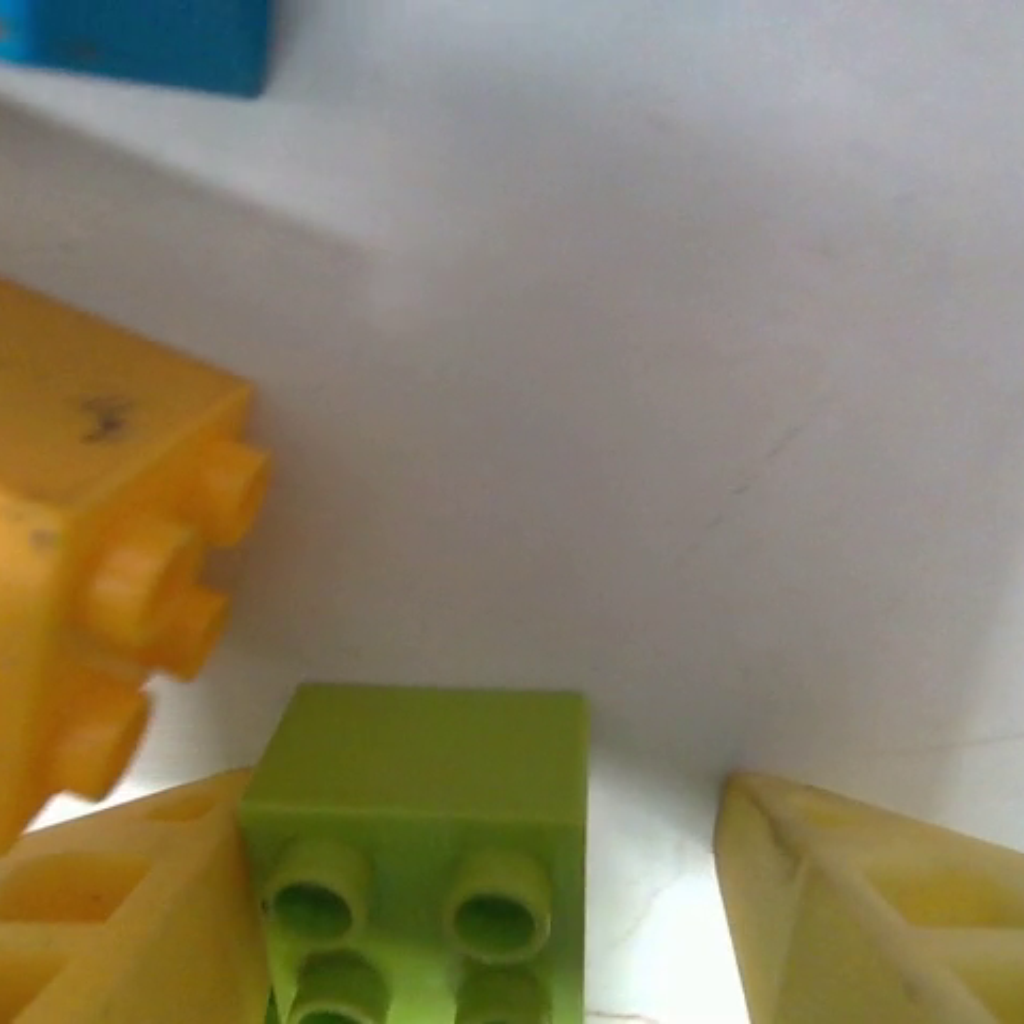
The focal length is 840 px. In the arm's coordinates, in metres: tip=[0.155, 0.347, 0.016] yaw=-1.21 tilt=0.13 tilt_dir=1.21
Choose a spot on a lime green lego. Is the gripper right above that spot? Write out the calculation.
Lime green lego: pixel (412, 820)
Where the gripper would land: (513, 811)
Error right in the picture ≈ -0.007 m
Error up in the picture ≈ 0.015 m
Picture right, in the arm's axes = (cos(yaw), sin(yaw)) = (cos(-1.21), sin(-1.21)) = (0.353, -0.936)
Picture up, in the arm's axes = (-sin(yaw), cos(yaw)) = (0.936, 0.353)
Move = error right × picture right + error up × picture up = -0.007 × (0.353, -0.936) + 0.015 × (0.936, 0.353) = (0.012, 0.012) m
Goal = tip + move = (0.155, 0.347) + (0.012, 0.012) = (0.167, 0.359) m
Distance to move = √(0.012² + 0.012²) = 0.017 m
Lined up (within 0.02 m)? 0.017 < 0.02, so yes
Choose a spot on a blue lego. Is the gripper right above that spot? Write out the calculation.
Blue lego: pixel (190, 43)
Where the gripper would land: (513, 811)
Error right in the picture ≈ -0.020 m
Error up in the picture ≈ 0.075 m
Picture right, in the arm's axes = (cos(yaw), sin(yaw)) = (cos(-1.21), sin(-1.21)) = (0.353, -0.936)
Picture up, in the arm's axes = (-sin(yaw), cos(yaw)) = (0.936, 0.353)
Move = error right × picture right + error up × picture up = -0.020 × (0.353, -0.936) + 0.075 × (0.936, 0.353) = (0.063, 0.045) m
Goal = tip + move = (0.155, 0.347) + (0.063, 0.045) = (0.218, 0.392) m
Distance to move = √(0.063² + 0.045²) = 0.077 m
Lined up (within 0.02 m)? 0.077 ≥ 0.02, so no
